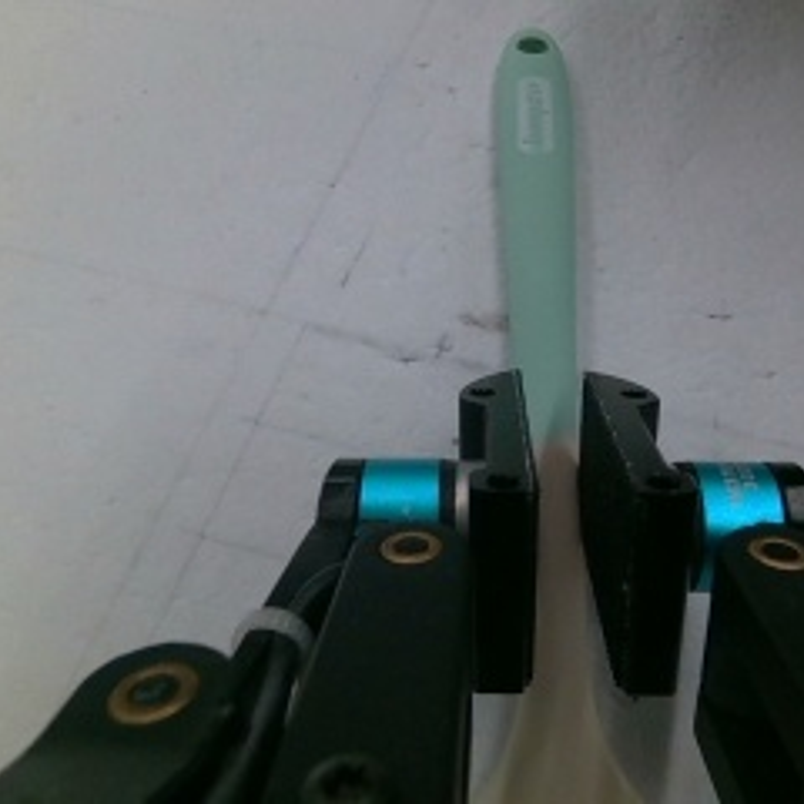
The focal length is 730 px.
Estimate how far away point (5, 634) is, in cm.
9.9
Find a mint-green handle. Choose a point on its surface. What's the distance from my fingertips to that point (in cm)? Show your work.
Where the fingertips would meet: pixel (544, 450), depth ≈ 11.4 cm
Mint-green handle: pixel (534, 92), depth ≈ 14.8 cm
Ahead = object depth − fingertip depth = 14.8 − 11.4 = 3.4 cm
Right of the fingertips ≈ 0.1 cm
Down from the fingertips ≈ -7.1 cm
Distance = √(ahead² + right² + down²) = √(3.4² + 0.1² + (-7.1)²) = 7.9 cm
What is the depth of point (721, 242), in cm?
14.2
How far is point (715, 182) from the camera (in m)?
0.151
